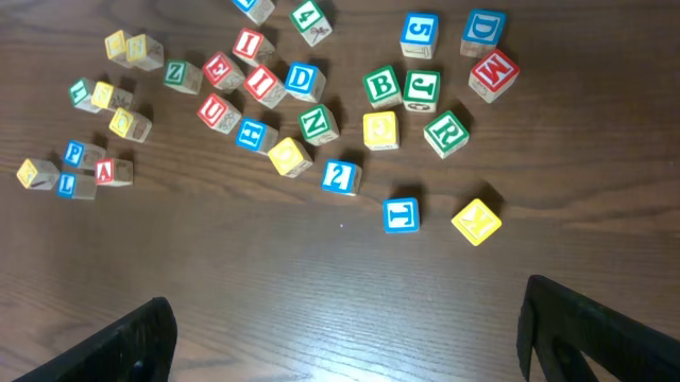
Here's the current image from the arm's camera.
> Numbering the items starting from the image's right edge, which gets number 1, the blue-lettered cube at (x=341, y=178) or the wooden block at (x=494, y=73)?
the wooden block
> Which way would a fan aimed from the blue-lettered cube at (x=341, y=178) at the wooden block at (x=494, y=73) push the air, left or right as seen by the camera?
right
